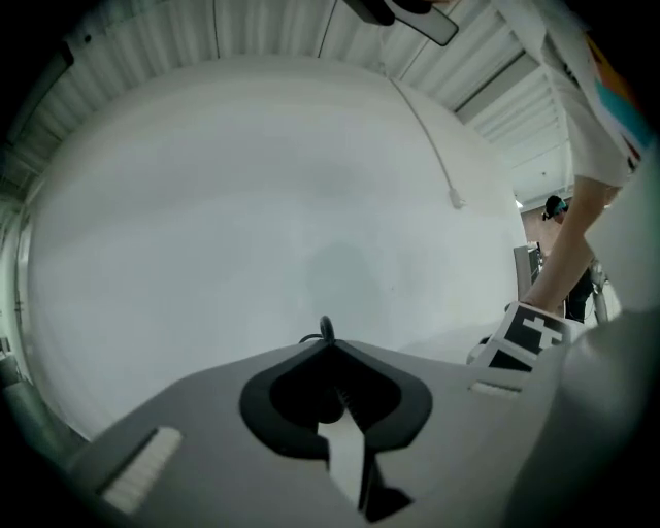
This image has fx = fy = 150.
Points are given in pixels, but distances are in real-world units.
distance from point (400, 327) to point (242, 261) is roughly 21 inches
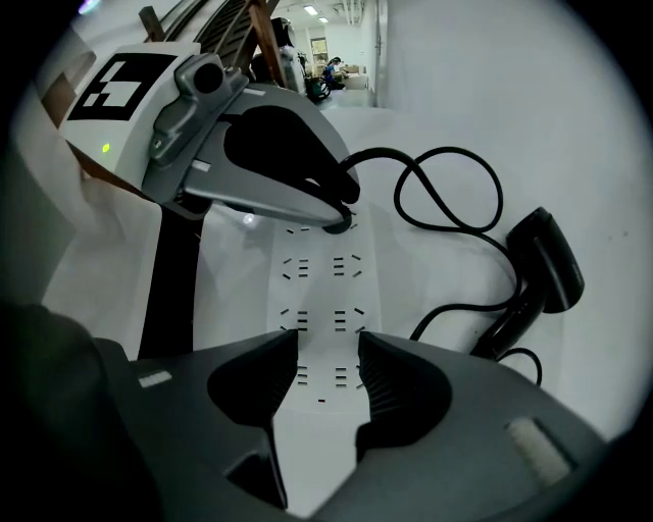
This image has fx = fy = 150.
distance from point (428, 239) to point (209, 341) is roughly 12 inches
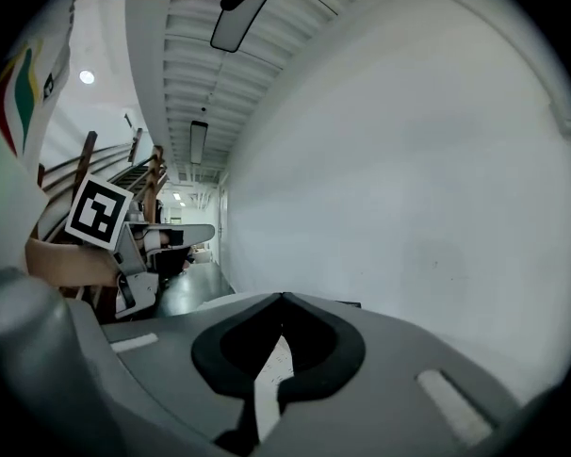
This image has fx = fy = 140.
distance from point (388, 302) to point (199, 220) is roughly 230 inches
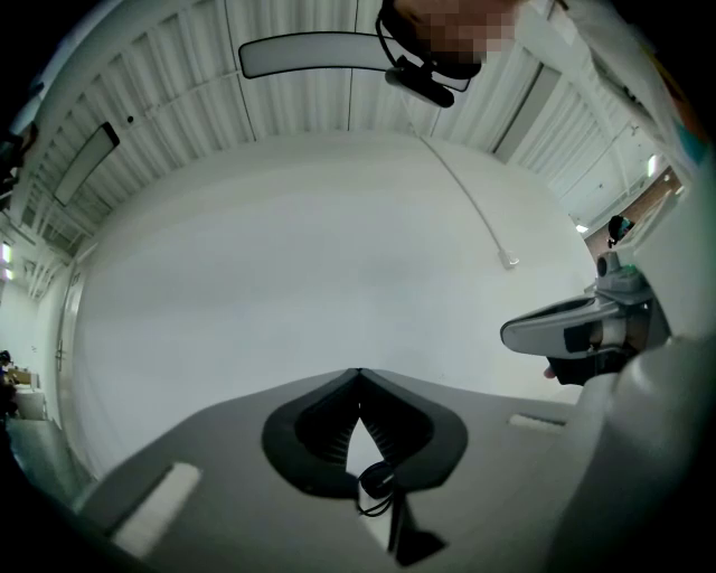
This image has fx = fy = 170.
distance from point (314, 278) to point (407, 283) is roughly 13 inches
